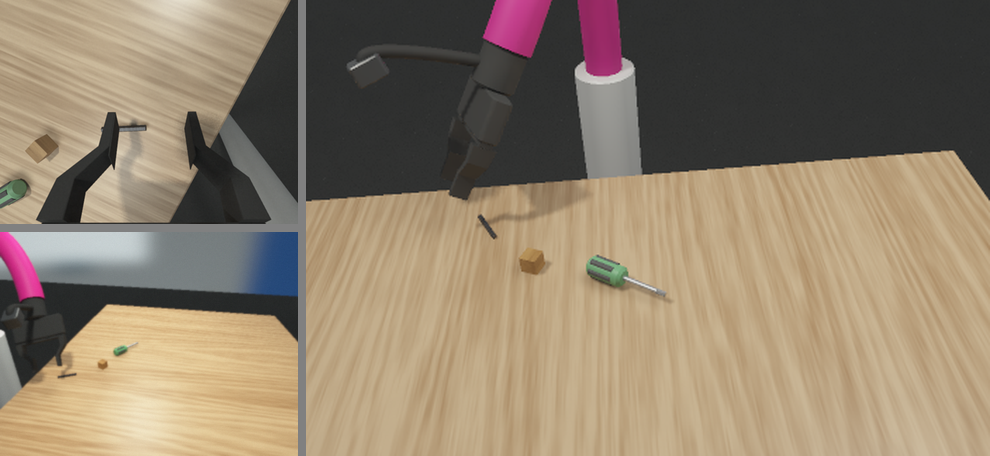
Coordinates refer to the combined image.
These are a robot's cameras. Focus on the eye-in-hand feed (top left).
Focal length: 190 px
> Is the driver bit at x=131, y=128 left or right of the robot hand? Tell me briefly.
Left, judging by the image.
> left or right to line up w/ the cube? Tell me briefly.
I'm going with left.
